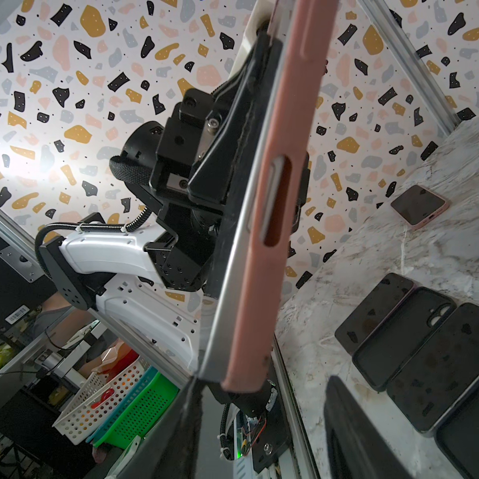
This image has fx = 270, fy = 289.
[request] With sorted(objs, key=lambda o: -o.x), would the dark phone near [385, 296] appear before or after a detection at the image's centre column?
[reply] before
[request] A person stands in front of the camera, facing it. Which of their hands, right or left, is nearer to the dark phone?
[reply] left
